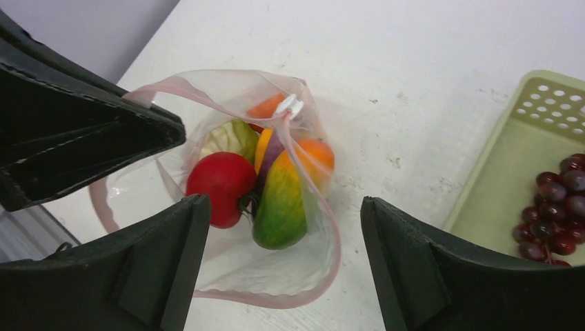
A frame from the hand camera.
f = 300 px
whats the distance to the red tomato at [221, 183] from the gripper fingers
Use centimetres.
16.4

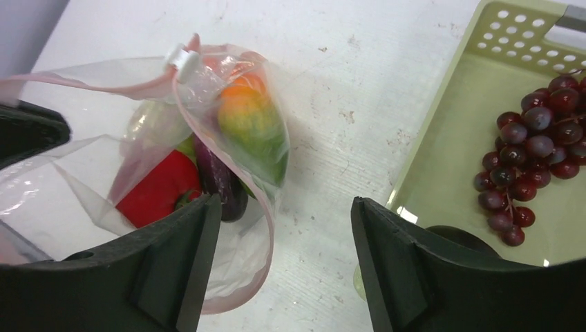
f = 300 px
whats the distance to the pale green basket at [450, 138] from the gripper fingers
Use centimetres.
25.7

